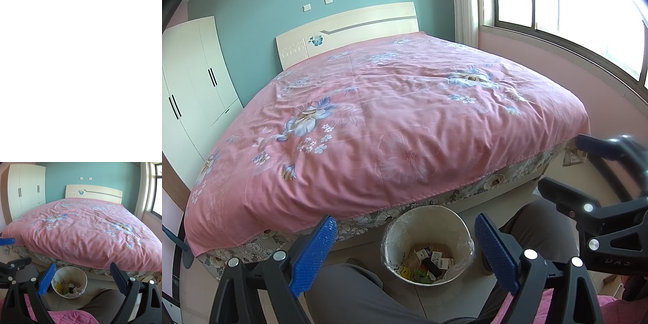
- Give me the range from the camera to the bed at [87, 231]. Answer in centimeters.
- 46.5 cm
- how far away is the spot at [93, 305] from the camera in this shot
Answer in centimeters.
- 23.6 cm
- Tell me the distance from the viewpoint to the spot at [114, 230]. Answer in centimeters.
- 49.8 cm
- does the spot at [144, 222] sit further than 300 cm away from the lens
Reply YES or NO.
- NO
